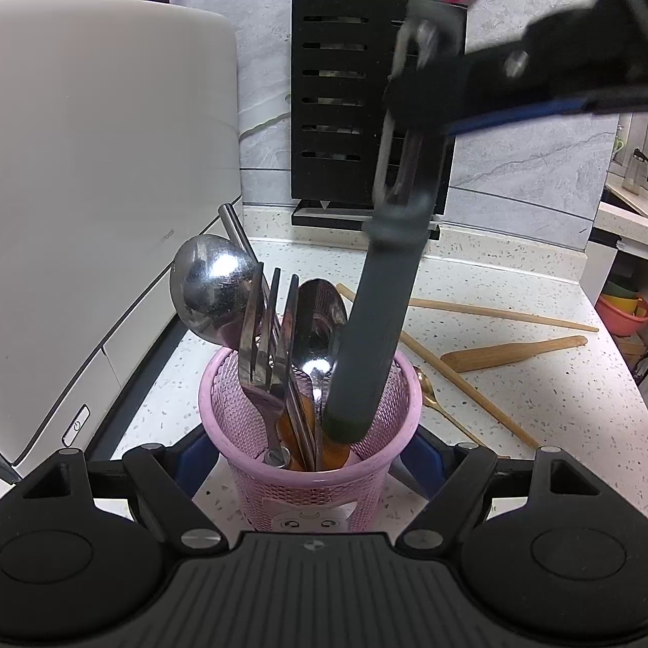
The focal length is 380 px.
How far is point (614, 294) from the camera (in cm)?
94.0
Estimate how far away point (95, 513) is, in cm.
6.2
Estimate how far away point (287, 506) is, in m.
0.119
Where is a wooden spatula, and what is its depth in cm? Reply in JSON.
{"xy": [507, 353], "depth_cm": 29.8}
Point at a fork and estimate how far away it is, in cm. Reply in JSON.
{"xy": [261, 353], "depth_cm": 12.7}
